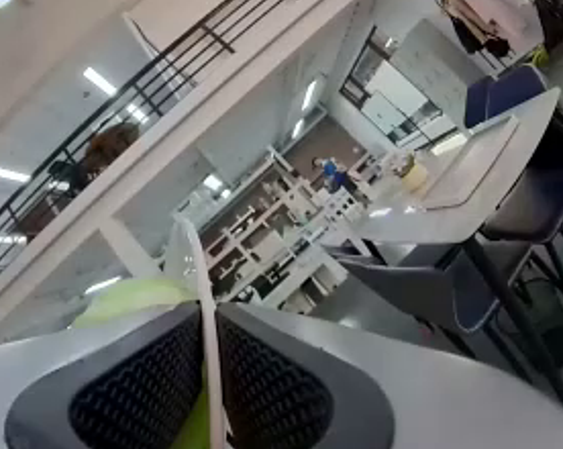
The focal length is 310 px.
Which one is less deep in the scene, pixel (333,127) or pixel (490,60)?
pixel (490,60)
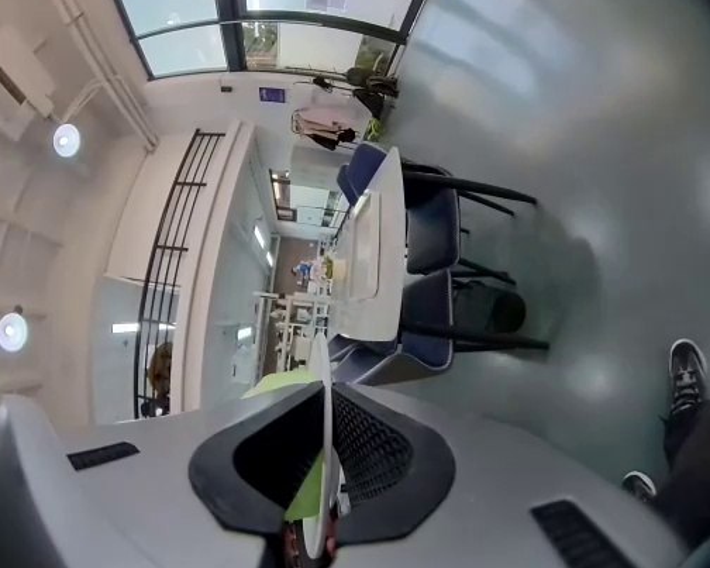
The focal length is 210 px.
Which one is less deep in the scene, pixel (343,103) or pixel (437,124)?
pixel (437,124)
